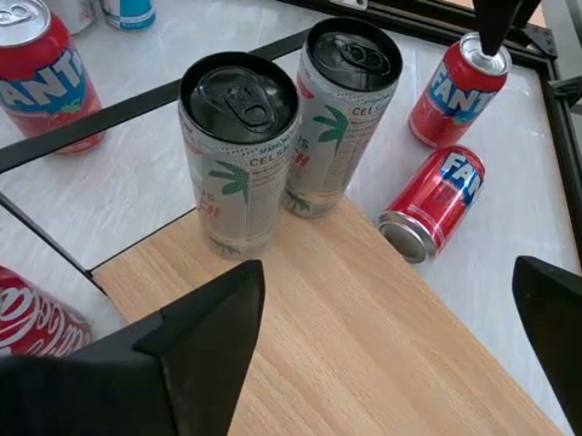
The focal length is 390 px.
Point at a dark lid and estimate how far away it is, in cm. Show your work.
Location: (355, 56)
Edge pixels: (309, 32), (398, 76)
Span in the image = sqrt((398 - 309)^2 + (76 - 32)^2) = 99 px
Actual span: about 5.4 cm
Depth = focal length * actual span / span in the image = 390 * 5.4 / 99 = 21.3 cm
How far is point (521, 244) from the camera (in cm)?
44.1
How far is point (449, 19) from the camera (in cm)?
57.3
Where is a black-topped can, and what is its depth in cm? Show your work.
Location: (239, 102)
Edge pixels: (187, 155), (289, 155)
Span in the image = 289 - 187 = 102 px
Actual span: about 5.0 cm
Depth = focal length * actual span / span in the image = 390 * 5.0 / 102 = 19.1 cm
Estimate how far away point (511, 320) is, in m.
0.395
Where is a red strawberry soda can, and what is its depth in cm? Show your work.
Location: (420, 219)
Edge pixels: (410, 181), (459, 222)
Span in the image = sqrt((459 - 410)^2 + (222 - 181)^2) = 64 px
Actual span: about 6.0 cm
Depth = focal length * actual span / span in the image = 390 * 6.0 / 64 = 36.6 cm
